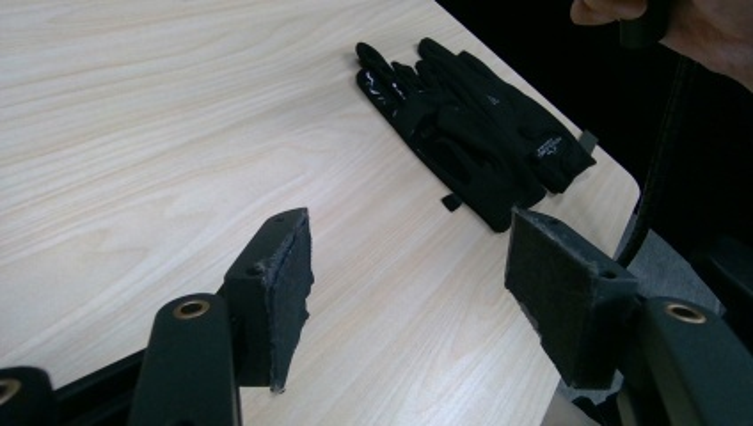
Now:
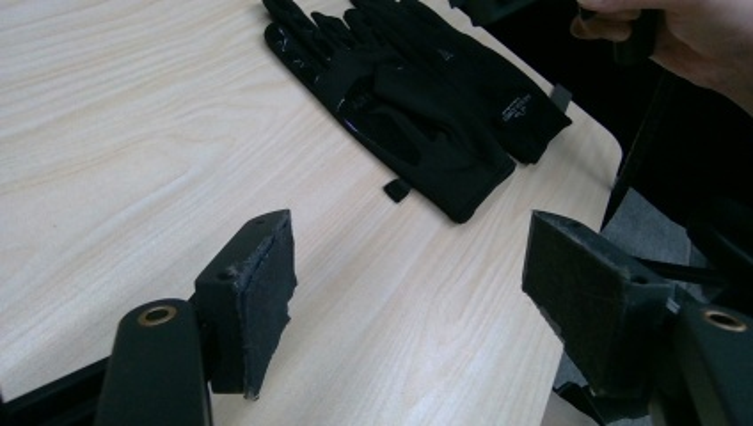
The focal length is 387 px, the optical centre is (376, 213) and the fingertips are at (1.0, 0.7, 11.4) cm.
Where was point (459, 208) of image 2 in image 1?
[498, 220]
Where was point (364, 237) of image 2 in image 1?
[424, 236]
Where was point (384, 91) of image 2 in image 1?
[444, 126]
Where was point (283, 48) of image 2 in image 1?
[370, 88]
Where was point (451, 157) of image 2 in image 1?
[494, 180]
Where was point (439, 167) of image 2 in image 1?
[485, 187]
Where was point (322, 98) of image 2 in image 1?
[397, 128]
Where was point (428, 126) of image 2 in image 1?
[478, 156]
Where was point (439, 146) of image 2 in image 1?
[485, 171]
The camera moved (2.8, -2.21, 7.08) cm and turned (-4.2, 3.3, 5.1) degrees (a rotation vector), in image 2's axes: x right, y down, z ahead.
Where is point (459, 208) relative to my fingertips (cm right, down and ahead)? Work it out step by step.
Same point in image 1: (498, 220)
Lens distortion: small
Corrected for the turn = (498, 220) rotated by (4.2, -3.3, -5.1) degrees = (473, 182)
Parallax in y = 182 - 208 = -26 px
Pixels from centre = 182 - 213 = -31 px
Depth = (focal length * move down - pixels from centre * move ahead) / parallax = (387 * (-2.21) - (-31) * 7.08) / (-26) = (-855.27 - (-219.48)) / (-26) = -635.79 / (-26) = 24.5 cm
Right of the camera = (x - centre x) * depth / focal length = (459 - 376) * 24.5 / 387 = 5.3 cm
Down from the camera = (y - centre y) * depth / focal length = (208 - 213) * 24.5 / 387 = -0.3 cm
Offset = (right, down, depth) - fingertips = (5.3, -0.3, 24.5) - (1.0, 0.7, 11.4) = (4.3, -1.0, 13.1) cm
Between the fingers? no
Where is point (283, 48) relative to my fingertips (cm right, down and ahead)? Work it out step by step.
Same point in image 1: (370, 88)
Lens distortion: small
Corrected for the turn = (370, 88) rotated by (4.2, -3.3, -5.1) degrees = (334, 57)
Parallax in x = 334 - 283 = 51 px
Pixels from centre = 334 - 376 = -42 px
Depth = (focal length * move right - pixels from centre * move ahead) / parallax = (387 * 2.8 - (-42) * 7.08) / 51 = (1083.6 - (-297.36)) / 51 = 1380.96 / 51 = 27.1 cm
Right of the camera = (x - centre x) * depth / focal length = (283 - 376) * 27.1 / 387 = -6.5 cm
Down from the camera = (y - centre y) * depth / focal length = (48 - 213) * 27.1 / 387 = -11.6 cm
Offset = (right, down, depth) - fingertips = (-6.5, -11.6, 27.1) - (1.0, 0.7, 11.4) = (-7.5, -12.3, 15.7) cm
Between the fingers? no
